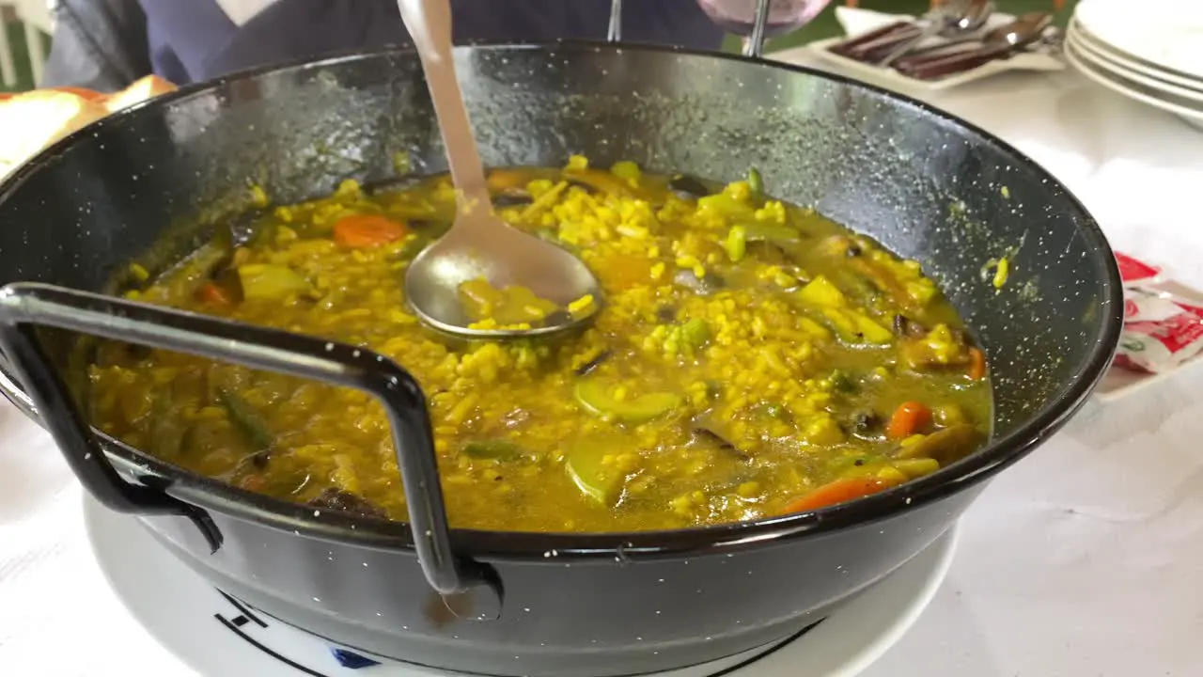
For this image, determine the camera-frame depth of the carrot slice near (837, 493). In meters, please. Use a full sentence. Along the camera's viewing axis, the carrot slice near (837, 493) is 0.481 m out.
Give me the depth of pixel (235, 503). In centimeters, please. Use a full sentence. The estimated depth of pixel (235, 503) from the camera is 37.9 cm.
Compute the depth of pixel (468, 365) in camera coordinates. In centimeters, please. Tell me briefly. In camera coordinates, pixel (468, 365) has a depth of 54.8 cm.
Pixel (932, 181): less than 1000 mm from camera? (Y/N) Y
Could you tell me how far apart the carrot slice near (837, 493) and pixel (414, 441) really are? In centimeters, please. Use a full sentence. The estimated distance from pixel (414, 441) to the carrot slice near (837, 493) is 18.8 cm.
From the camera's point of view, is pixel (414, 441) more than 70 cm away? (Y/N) N
